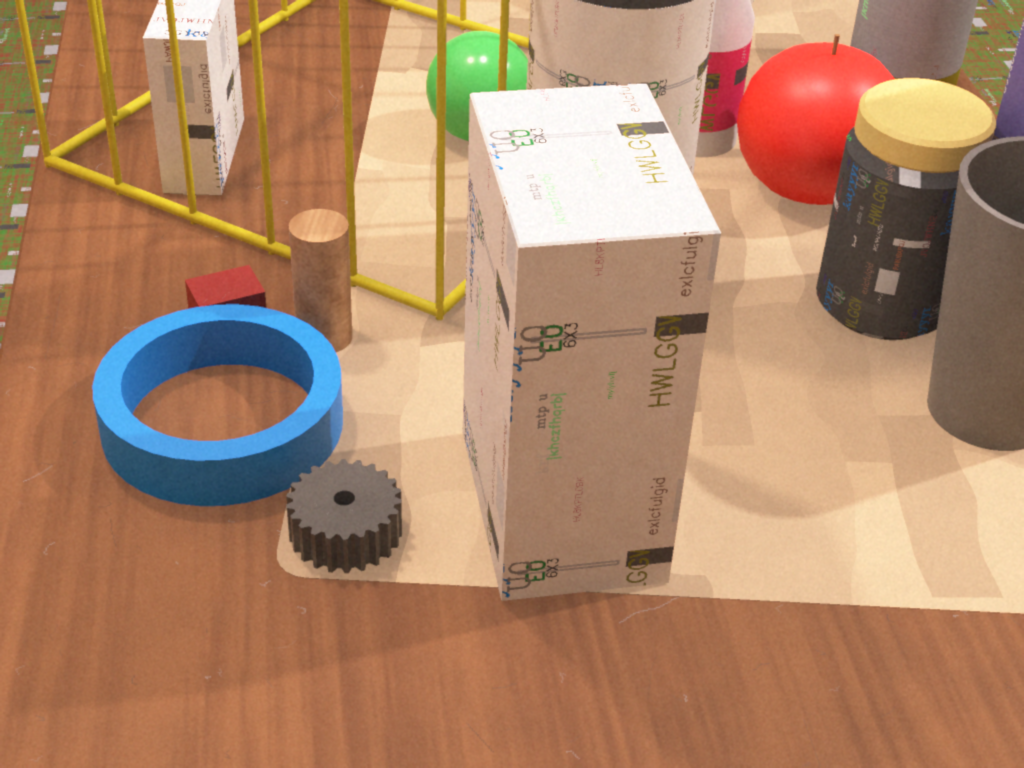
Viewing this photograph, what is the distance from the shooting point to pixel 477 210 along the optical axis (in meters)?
0.530

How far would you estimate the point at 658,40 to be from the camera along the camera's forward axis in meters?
0.603

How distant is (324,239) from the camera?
2.048ft

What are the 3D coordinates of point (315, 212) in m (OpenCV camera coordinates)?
(-0.082, -0.072, 0.639)

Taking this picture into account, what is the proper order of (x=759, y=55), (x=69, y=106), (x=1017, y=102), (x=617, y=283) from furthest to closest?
1. (x=759, y=55)
2. (x=69, y=106)
3. (x=1017, y=102)
4. (x=617, y=283)

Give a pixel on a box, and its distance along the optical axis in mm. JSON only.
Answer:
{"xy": [581, 334], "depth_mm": 480}

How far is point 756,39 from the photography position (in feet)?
2.969

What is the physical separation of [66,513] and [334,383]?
0.374 ft

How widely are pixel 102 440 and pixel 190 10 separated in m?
0.232

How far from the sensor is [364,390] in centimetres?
64.3

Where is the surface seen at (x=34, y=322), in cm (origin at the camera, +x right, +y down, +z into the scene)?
(-21.0, -2.7, 67.0)

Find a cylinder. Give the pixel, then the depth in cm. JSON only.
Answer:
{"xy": [322, 274], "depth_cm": 63.3}

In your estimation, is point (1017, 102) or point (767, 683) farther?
point (1017, 102)

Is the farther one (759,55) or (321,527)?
(759,55)

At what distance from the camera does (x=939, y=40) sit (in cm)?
82.7

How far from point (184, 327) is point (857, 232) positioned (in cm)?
28.8

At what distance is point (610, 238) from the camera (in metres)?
0.459

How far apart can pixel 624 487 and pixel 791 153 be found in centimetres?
26.3

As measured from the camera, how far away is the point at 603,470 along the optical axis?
0.520m
